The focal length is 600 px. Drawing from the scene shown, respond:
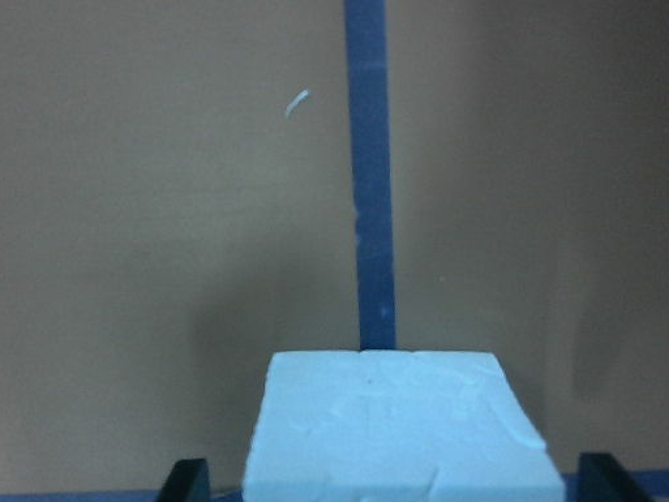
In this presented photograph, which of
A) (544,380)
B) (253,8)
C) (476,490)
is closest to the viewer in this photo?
(476,490)

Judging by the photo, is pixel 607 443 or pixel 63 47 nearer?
pixel 63 47

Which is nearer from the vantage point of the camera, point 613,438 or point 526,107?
point 526,107

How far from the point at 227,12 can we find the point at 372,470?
0.361 ft

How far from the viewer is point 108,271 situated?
0.17 meters

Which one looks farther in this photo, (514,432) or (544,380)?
(544,380)

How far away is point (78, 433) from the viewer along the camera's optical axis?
177mm

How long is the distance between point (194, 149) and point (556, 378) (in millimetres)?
117

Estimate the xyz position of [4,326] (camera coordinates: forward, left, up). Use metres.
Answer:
(0.169, 0.092, -0.021)

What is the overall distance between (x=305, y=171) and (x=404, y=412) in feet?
0.21

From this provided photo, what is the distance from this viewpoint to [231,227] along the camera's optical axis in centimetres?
16.1

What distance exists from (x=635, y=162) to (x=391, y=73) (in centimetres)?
6.7

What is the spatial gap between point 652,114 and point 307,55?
0.288ft

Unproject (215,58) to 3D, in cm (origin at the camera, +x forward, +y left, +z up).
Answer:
(15.0, 2.9, 4.8)

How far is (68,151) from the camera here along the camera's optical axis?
0.16 meters

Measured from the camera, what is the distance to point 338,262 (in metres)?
0.16

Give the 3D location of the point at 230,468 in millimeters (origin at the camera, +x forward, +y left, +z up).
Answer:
(179, 31, -64)

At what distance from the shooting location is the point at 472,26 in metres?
0.15

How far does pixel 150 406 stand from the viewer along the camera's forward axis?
174mm

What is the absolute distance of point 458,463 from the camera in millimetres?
116

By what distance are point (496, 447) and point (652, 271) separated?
2.92 inches

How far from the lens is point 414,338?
16.7 centimetres

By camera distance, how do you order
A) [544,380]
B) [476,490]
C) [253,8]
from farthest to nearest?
[544,380] > [253,8] > [476,490]
